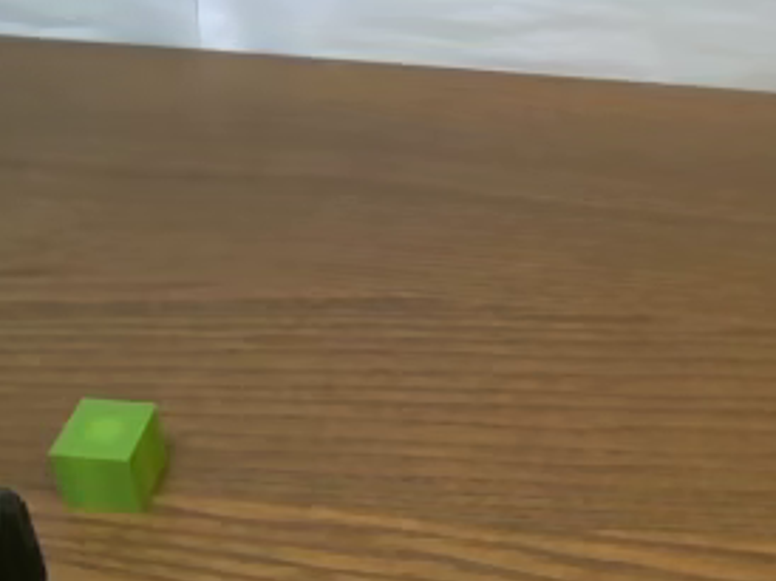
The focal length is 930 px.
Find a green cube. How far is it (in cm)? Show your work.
Location: (111, 440)
Endpoints: (52, 451), (165, 458)
Apparent span = √((165 − 52)² + (458 − 451)²) = 113 px
Actual span ≈ 3.6 cm
Depth = focal length × actual span ÷ apparent span = 930 × 3.6 ÷ 113 = 29.6 cm
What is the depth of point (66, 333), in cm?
38.6
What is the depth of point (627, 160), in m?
0.539
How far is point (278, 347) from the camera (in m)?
0.384
